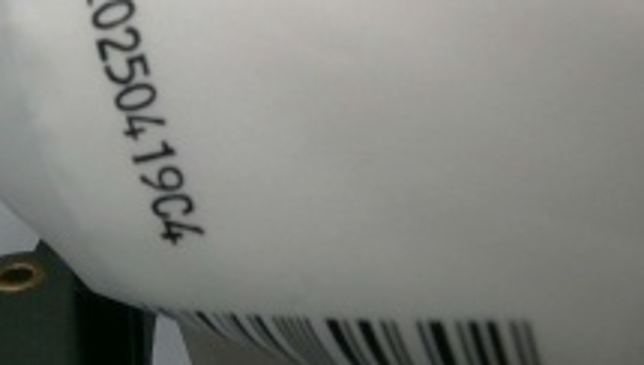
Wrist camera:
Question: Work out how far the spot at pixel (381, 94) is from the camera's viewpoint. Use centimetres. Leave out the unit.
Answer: 5.1

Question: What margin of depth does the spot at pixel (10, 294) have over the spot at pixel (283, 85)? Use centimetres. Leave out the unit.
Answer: 2.3

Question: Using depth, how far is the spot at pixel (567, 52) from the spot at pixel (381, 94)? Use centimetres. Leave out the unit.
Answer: 1.3

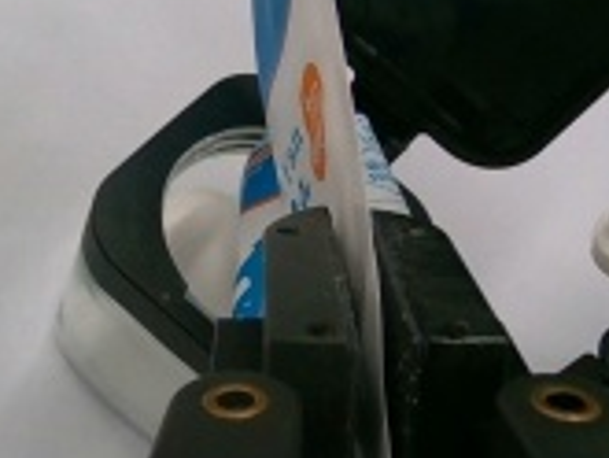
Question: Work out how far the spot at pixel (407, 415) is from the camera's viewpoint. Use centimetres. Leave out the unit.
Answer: 8.2

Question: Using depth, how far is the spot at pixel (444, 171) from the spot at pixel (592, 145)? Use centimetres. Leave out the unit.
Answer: 8.7

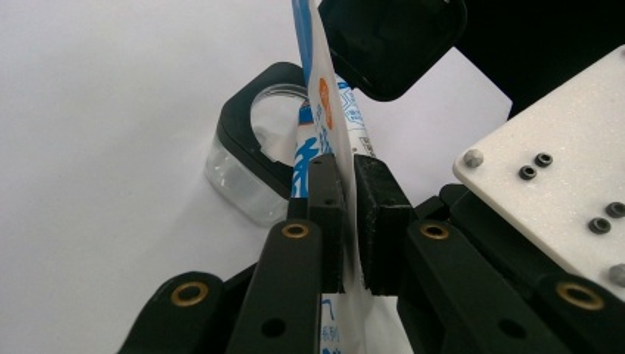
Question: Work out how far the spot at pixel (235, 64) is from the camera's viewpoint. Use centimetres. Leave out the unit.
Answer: 28.7

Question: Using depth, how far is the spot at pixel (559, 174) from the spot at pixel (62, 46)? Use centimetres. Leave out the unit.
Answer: 31.1

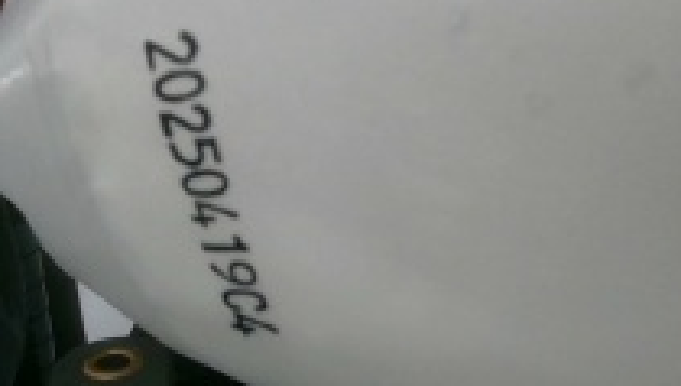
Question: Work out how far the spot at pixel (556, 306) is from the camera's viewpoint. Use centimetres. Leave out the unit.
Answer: 5.6

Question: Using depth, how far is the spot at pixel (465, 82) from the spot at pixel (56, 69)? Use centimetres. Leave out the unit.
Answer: 3.5

